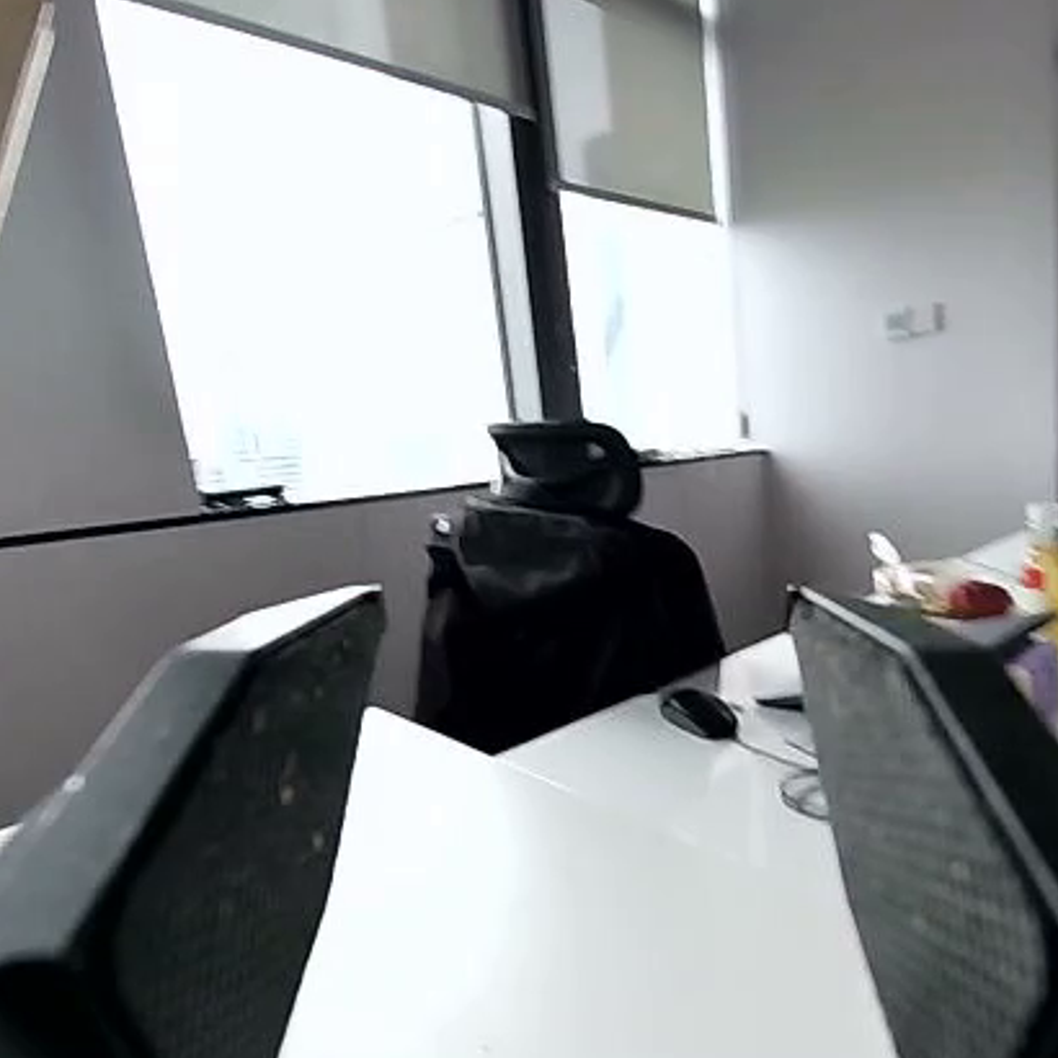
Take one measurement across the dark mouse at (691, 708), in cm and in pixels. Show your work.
Actual size ~ 9.7 cm
Opposite edges: (663, 694), (737, 731)
Size in pixels = sqrt((737 - 663)**2 + (731 - 694)**2) = 83 px
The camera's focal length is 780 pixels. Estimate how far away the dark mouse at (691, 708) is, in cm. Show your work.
Depth = focal length * actual size / size in pixels = 780 * 9.7 / 83 = 91.2 cm
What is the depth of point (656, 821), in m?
0.686
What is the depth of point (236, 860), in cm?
6.9
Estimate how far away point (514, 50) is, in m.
1.999
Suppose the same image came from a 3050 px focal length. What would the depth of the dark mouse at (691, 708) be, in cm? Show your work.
Depth = focal length * actual size / size in pixels = 3050 * 9.7 / 83 = 356.4 cm
